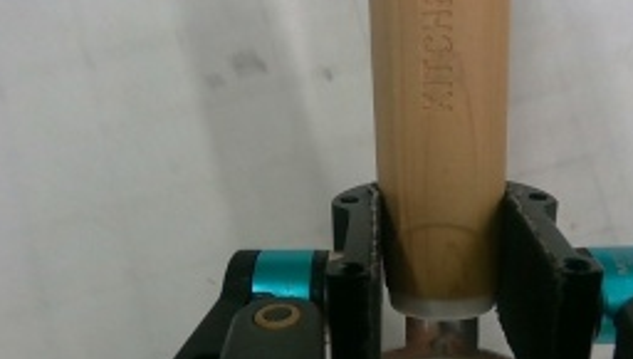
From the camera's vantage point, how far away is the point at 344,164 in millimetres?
136

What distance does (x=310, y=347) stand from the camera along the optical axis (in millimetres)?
61

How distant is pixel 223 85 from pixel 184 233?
39mm

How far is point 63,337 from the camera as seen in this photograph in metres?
0.135

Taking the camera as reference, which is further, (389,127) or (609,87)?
(609,87)

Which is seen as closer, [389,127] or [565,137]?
[389,127]

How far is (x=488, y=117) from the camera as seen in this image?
8.8 cm

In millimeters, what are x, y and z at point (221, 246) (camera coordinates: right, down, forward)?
(-23, 17, 135)

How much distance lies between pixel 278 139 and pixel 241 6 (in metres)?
0.037

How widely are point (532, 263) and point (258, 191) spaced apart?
0.076m

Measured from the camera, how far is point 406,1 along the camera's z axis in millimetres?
88

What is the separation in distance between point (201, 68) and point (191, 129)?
1.6 cm

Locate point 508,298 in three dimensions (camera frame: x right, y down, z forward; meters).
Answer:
(0.033, 0.021, 0.089)

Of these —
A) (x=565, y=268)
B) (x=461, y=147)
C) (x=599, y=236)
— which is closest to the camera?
(x=565, y=268)

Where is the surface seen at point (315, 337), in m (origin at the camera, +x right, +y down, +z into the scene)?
(0.000, 0.019, 0.063)

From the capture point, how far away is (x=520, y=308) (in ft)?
0.270

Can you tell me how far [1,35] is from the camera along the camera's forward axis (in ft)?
0.494

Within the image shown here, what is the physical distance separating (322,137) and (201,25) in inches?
1.70

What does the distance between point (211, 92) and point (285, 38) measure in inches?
0.93

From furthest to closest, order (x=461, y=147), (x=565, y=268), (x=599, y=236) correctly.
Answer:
(x=599, y=236) > (x=461, y=147) > (x=565, y=268)

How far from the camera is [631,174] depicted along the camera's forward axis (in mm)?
128

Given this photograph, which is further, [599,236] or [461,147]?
[599,236]

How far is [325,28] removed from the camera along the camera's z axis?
5.61 inches
